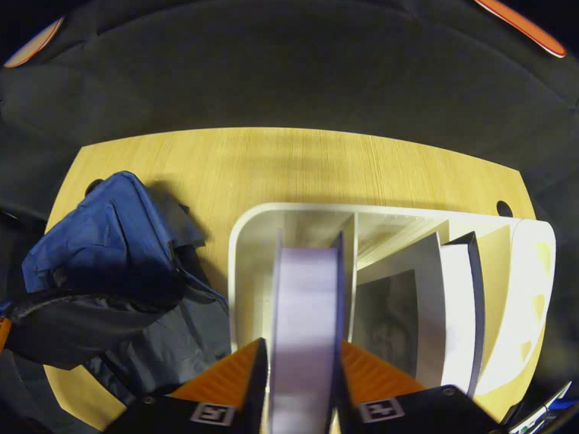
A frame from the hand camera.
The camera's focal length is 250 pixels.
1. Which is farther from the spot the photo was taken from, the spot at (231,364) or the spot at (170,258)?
the spot at (170,258)
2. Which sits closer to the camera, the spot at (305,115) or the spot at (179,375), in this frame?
the spot at (179,375)
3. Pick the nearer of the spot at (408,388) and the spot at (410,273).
the spot at (408,388)
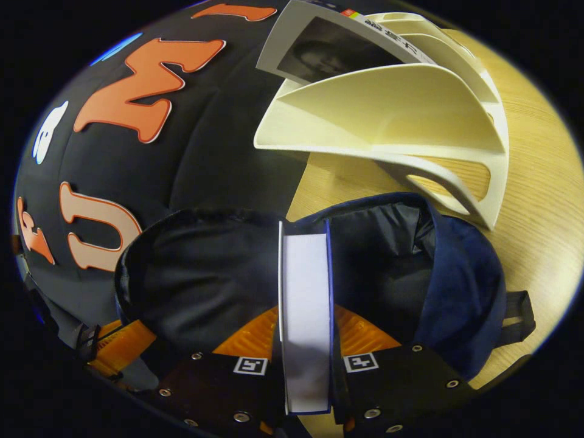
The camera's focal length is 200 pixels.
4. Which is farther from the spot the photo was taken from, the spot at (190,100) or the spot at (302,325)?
the spot at (190,100)
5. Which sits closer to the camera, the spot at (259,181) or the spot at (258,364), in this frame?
the spot at (258,364)
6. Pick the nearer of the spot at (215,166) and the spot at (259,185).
the spot at (215,166)
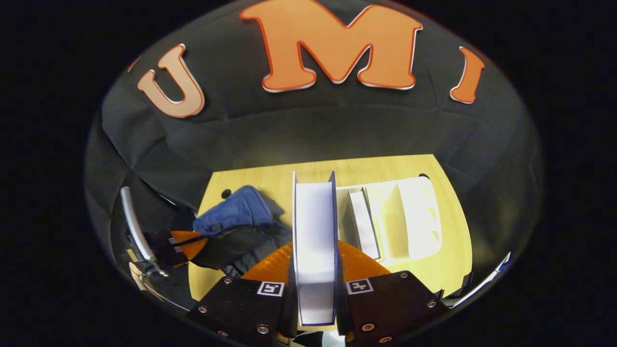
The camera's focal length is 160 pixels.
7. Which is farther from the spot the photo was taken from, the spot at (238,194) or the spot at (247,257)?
the spot at (238,194)
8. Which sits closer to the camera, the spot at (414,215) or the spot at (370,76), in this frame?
the spot at (370,76)
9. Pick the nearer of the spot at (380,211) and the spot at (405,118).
the spot at (405,118)
